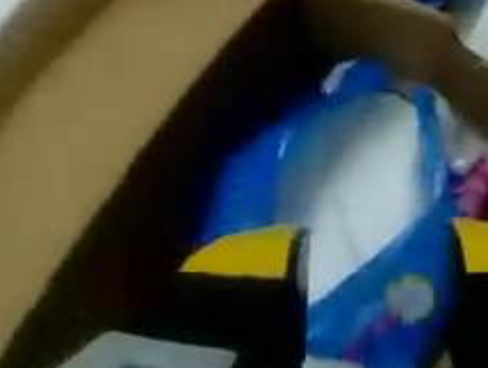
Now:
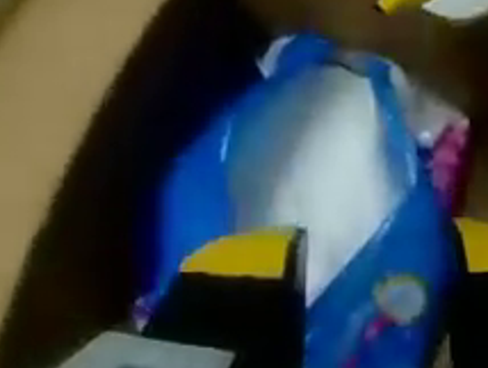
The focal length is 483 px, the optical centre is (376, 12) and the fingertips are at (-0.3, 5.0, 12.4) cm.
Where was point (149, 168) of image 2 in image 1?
[209, 161]
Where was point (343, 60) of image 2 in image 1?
[397, 88]
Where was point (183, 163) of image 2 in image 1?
[237, 163]
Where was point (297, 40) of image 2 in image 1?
[358, 65]
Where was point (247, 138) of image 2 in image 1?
[301, 147]
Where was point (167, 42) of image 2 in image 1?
[243, 54]
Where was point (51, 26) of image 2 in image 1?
[137, 24]
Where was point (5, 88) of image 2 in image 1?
[89, 73]
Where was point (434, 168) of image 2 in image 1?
[463, 193]
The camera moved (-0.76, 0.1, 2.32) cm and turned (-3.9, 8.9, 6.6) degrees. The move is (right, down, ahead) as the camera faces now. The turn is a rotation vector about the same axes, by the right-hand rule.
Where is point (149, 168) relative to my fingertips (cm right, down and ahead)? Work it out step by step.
In image 1: (209, 161)
Lens distortion: too large to triangulate
Depth by eye ≈ 13.3 cm
Right of the camera ≈ -7.1 cm
Down from the camera ≈ 4.9 cm
Offset = (right, down, depth) - fingertips = (-7.1, 4.9, 13.3) - (-0.3, 5.0, 12.4) = (-6.8, -0.1, 0.9) cm
Between the fingers? no
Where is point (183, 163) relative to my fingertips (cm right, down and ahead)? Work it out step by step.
In image 1: (237, 163)
Lens distortion: too large to triangulate
Depth by eye ≈ 13.2 cm
Right of the camera ≈ -5.8 cm
Down from the camera ≈ 4.6 cm
Offset = (right, down, depth) - fingertips = (-5.8, 4.6, 13.2) - (-0.3, 5.0, 12.4) = (-5.5, -0.4, 0.8) cm
Between the fingers? no
